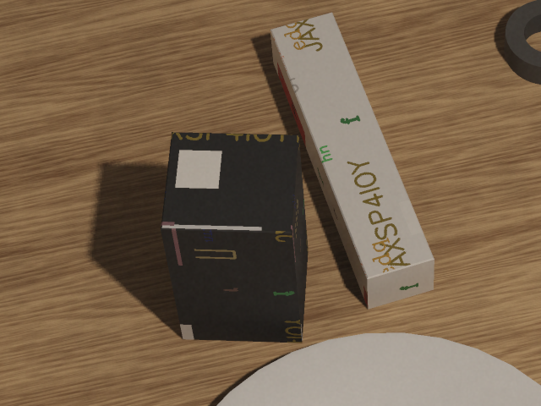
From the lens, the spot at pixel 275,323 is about 112.6 cm away.
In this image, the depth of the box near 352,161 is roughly 116.8 cm.
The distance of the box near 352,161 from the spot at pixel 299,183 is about 8.8 cm.
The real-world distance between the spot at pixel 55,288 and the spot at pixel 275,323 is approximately 14.6 cm.
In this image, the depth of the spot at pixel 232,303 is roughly 110.9 cm.
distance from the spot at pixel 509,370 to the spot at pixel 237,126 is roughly 25.2 cm
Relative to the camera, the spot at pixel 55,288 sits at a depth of 117.6 cm.
